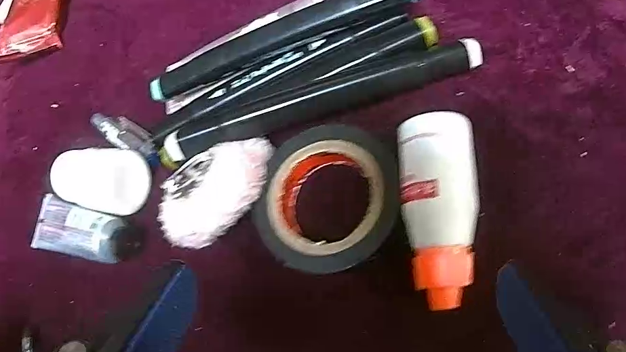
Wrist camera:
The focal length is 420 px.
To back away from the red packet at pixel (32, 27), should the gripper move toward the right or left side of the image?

right

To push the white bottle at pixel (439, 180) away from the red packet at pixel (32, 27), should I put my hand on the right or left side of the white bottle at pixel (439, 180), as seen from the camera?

left

